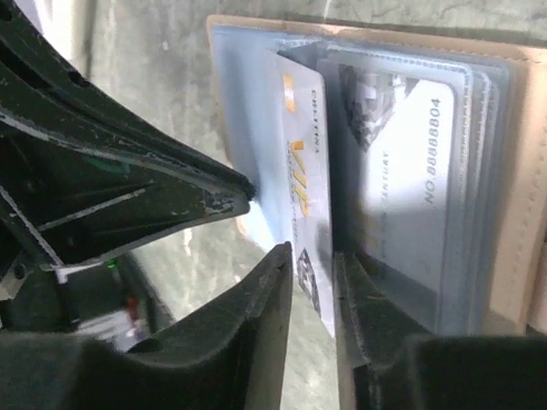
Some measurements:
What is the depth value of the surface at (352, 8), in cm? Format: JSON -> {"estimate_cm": 13.7}
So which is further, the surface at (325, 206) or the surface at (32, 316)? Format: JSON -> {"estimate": "surface at (32, 316)"}
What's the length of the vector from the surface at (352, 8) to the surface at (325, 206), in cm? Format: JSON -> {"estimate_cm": 5.8}
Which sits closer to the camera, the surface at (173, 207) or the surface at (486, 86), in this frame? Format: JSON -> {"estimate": "surface at (486, 86)"}
